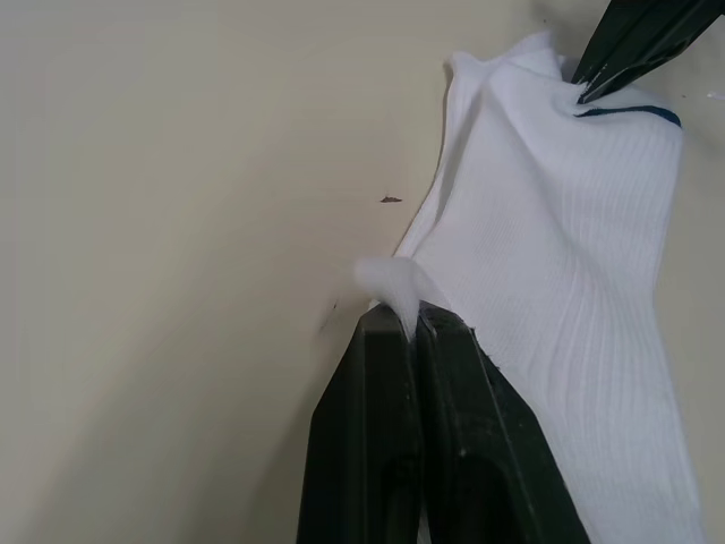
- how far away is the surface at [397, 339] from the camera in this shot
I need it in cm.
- Approximately 7 centimetres.
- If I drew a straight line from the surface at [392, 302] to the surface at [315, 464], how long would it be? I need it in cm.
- Approximately 4 centimetres.
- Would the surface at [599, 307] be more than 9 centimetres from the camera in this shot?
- Yes.
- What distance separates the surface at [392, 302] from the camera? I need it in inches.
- Approximately 3 inches.
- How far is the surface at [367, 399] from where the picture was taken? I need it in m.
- Approximately 0.06 metres.
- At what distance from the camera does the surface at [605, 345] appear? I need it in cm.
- Approximately 11 centimetres.
